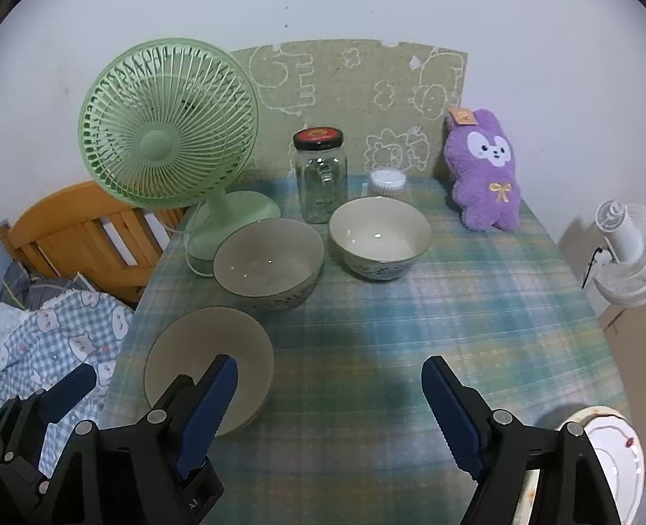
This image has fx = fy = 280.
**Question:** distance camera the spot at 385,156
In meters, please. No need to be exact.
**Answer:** 0.50 meters

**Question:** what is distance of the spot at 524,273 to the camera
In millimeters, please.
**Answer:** 345 millimeters

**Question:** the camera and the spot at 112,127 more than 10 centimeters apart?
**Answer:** yes

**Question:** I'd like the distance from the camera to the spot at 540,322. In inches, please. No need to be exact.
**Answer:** 11 inches

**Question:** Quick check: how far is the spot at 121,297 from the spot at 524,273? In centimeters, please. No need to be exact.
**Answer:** 106 centimeters

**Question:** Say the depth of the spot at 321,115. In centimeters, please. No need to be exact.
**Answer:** 45 centimeters

